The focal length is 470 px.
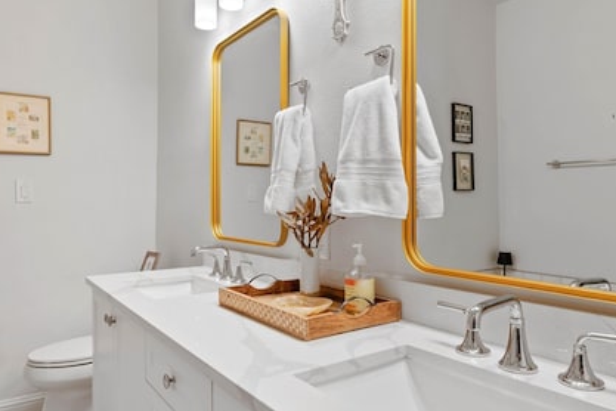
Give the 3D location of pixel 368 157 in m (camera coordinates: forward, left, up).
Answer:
(1.21, -0.15, 0.12)

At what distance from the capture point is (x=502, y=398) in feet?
2.73

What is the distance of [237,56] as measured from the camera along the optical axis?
1932mm

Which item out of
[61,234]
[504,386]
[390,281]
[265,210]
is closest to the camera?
[504,386]

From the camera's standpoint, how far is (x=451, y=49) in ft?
3.75

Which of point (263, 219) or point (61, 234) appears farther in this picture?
point (61, 234)

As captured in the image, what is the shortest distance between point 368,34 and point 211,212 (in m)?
1.10

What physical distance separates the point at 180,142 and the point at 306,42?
1124mm

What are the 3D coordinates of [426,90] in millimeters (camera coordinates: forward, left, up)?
(1179, -291, 285)

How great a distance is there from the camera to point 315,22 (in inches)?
59.3

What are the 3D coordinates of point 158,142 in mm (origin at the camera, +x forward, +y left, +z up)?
(2727, 883, 371)

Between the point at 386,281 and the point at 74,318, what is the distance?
6.33ft

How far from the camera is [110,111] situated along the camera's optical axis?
2.58 metres

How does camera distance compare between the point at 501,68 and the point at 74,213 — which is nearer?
the point at 501,68

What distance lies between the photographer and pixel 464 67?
112 cm

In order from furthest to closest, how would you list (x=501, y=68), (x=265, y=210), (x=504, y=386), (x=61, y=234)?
(x=61, y=234)
(x=265, y=210)
(x=501, y=68)
(x=504, y=386)

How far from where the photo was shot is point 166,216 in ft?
8.53

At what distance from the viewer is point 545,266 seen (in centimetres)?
96

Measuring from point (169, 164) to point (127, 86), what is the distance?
0.53m

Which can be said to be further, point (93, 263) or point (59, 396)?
point (93, 263)

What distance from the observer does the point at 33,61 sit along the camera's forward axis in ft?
7.67

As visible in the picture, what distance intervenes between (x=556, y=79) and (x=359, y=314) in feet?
2.15

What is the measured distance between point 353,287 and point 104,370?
1.03 m
